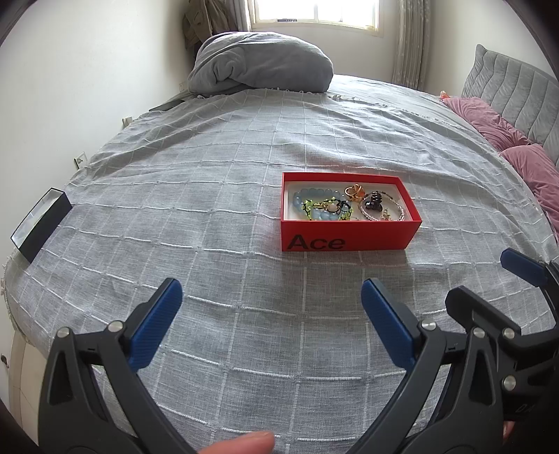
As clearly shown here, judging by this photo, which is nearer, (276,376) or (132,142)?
(276,376)

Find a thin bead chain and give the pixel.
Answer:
(398, 213)

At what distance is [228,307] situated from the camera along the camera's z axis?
0.735ft

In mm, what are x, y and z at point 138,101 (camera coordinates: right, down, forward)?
(-1039, -936, 1266)

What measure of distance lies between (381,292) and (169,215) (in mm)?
320

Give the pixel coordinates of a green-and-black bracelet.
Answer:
(328, 208)

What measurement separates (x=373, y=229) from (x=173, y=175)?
37.0 centimetres

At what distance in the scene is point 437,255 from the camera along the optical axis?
24.5 cm

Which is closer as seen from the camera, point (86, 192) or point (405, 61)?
point (86, 192)

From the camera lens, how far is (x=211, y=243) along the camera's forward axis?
0.284m

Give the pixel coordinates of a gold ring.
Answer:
(354, 191)

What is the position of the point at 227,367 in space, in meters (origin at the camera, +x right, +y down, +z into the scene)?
(-0.044, 0.148, 0.177)

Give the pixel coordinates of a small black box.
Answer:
(40, 224)

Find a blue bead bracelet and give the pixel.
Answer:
(307, 206)

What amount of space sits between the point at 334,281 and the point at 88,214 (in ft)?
1.536

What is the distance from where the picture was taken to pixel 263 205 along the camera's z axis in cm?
32.6

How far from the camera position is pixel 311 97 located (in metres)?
0.704

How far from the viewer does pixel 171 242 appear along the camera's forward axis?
28.7cm

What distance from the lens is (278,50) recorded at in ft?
2.166

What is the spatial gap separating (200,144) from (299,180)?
29.8cm

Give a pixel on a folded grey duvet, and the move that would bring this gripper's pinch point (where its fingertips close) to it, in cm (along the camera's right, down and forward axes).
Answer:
[262, 66], offset (-3.1, -61.5, 53.5)

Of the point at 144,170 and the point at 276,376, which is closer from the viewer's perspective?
the point at 276,376

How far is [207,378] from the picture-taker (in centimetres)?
16.7
